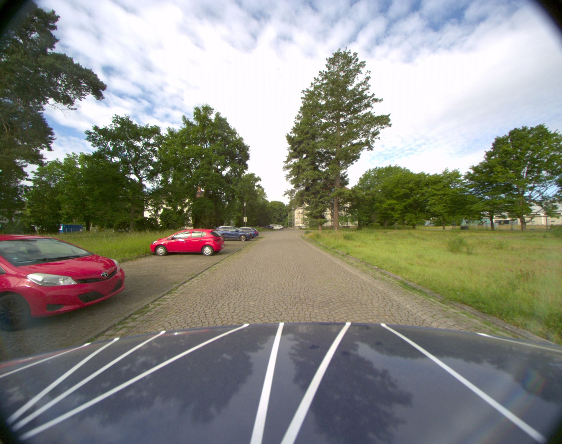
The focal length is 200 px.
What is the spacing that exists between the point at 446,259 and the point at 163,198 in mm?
33408

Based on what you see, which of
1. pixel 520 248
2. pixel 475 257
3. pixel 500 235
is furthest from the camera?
pixel 500 235

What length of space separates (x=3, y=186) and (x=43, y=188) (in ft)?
106

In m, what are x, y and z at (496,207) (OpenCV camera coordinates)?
(23.55, -1.87, 21.72)

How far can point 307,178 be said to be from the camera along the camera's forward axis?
2981 cm

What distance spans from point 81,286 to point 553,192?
36.9 metres

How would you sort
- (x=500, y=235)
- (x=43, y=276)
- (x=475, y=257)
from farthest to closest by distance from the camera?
(x=500, y=235)
(x=475, y=257)
(x=43, y=276)

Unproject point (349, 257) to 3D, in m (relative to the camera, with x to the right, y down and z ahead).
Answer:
(3.33, 1.63, 9.70)

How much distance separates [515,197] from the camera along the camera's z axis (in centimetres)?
2114

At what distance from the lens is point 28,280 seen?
3.24 m

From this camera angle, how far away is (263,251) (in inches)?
491

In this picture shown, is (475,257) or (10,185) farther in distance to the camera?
(10,185)

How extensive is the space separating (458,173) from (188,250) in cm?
3915

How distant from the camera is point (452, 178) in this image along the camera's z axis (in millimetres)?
30242

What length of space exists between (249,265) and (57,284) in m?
5.76

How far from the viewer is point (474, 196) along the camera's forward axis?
81.1 feet

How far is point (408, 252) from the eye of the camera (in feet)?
35.8

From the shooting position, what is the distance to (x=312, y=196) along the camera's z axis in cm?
3220

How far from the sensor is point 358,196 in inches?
1103

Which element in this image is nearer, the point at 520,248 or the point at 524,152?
the point at 520,248

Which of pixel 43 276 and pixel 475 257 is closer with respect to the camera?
pixel 43 276

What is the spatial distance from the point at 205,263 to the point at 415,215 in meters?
38.0

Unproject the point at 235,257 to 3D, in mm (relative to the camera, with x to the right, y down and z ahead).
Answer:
(-2612, 1865, 10975)
